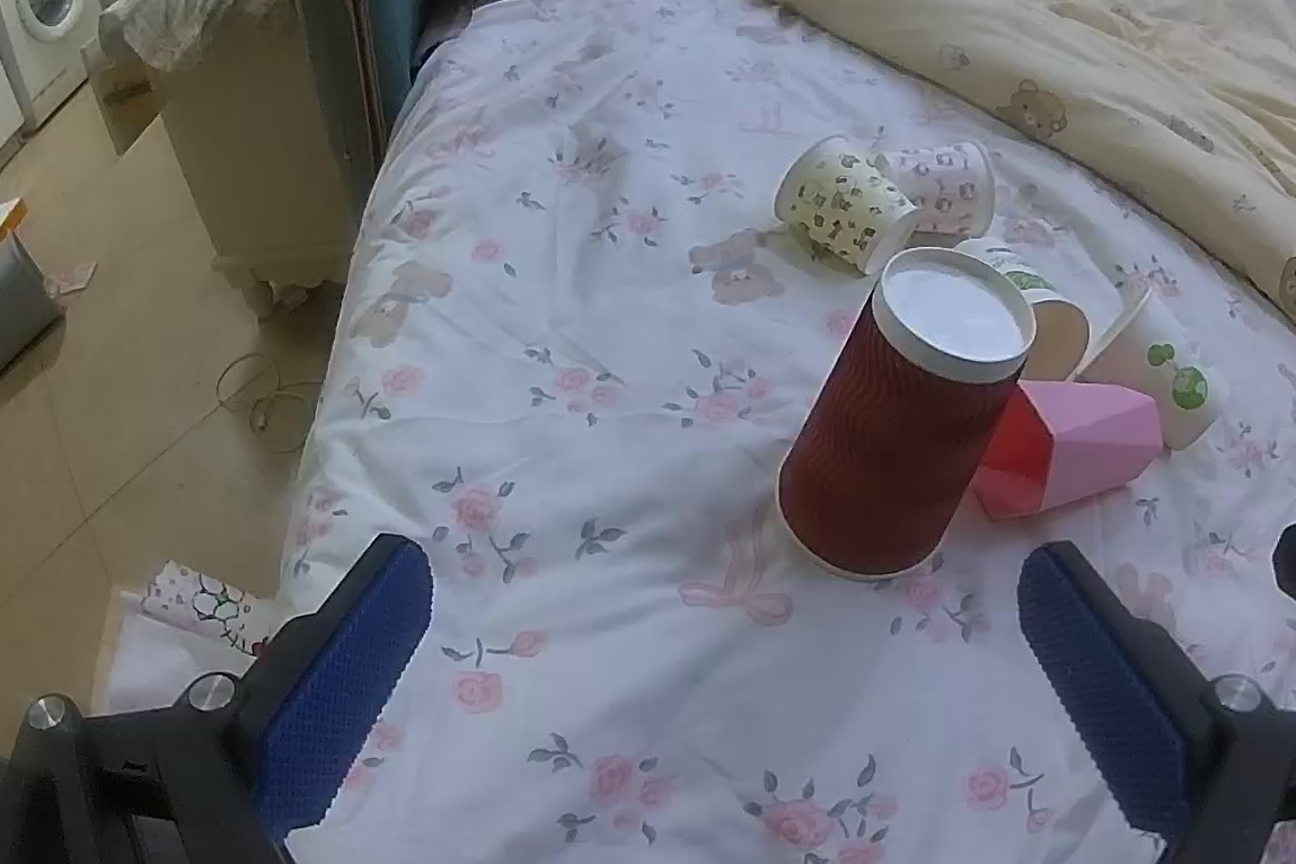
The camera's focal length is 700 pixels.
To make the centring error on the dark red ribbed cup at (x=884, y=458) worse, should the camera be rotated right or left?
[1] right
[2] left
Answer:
[2]
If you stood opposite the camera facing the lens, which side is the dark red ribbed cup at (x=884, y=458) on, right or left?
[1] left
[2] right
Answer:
[1]
